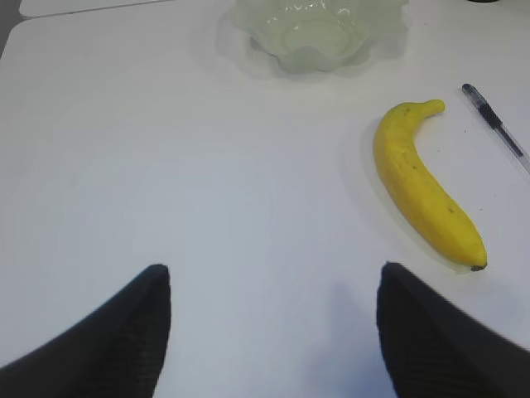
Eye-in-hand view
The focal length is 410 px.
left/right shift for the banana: 13.7 centimetres to the right
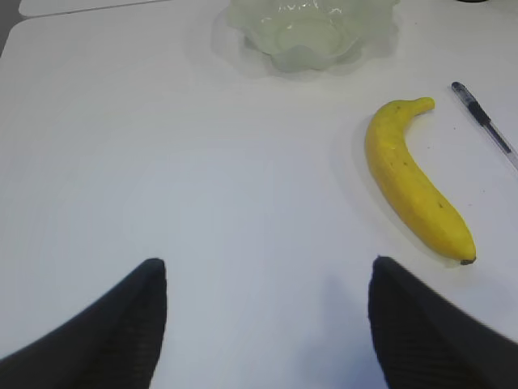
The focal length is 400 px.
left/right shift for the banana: 13.7 centimetres to the right
